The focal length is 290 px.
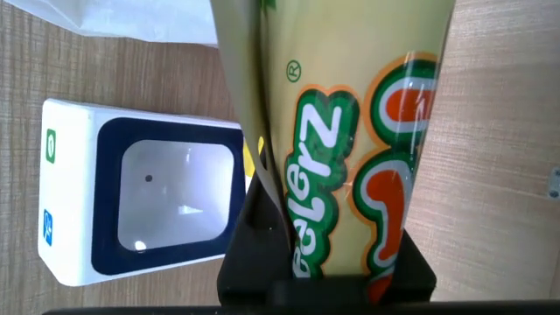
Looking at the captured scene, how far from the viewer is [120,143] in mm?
150

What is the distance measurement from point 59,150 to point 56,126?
0.01 m

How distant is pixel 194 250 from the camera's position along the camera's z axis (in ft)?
0.62

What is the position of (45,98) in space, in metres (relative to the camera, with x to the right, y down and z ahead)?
(-0.134, -0.034, 0.166)

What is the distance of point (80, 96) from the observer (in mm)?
176

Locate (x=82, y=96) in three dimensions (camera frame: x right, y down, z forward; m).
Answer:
(-0.120, -0.037, 0.177)

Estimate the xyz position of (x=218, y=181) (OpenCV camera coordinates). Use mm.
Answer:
(-41, 17, 201)

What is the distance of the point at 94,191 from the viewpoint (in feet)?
0.48

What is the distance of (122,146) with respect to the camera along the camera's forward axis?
0.497 feet

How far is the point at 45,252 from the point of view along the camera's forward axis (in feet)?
0.55

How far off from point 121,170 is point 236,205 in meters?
0.08

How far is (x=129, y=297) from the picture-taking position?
0.22 meters

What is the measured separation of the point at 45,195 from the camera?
16.5 centimetres

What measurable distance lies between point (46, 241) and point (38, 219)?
1.9 cm

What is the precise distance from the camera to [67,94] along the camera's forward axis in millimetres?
172
